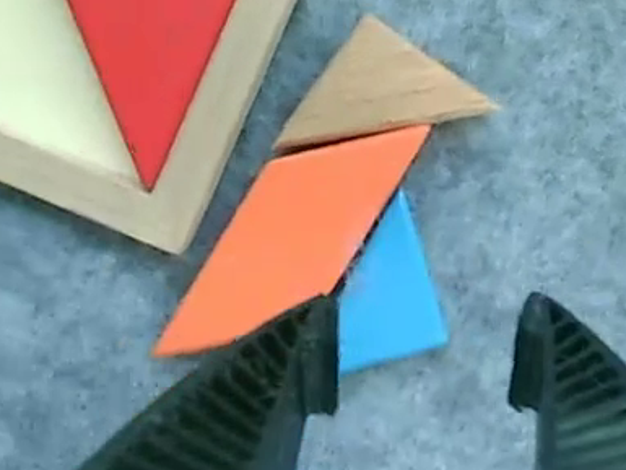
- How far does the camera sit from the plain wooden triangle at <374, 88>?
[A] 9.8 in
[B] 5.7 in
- [B]
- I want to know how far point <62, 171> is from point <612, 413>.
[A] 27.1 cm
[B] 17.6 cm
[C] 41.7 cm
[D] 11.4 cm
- [D]
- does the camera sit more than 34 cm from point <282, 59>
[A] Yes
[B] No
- [B]
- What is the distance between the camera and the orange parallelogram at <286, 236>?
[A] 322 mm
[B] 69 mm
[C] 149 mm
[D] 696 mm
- [C]
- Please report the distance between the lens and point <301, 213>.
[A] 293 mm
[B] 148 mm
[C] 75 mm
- [B]
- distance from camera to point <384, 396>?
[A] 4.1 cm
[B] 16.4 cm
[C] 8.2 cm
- [B]
